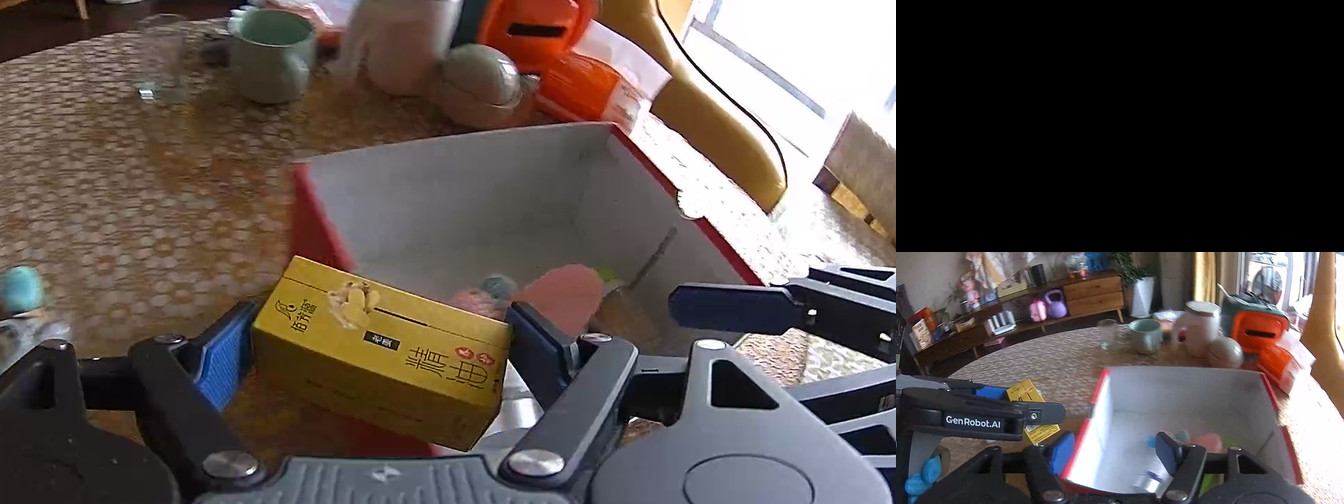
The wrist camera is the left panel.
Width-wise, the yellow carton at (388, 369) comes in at 1.5 in.
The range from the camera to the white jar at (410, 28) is 20.2 in.
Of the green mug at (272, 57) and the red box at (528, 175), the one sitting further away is the green mug.
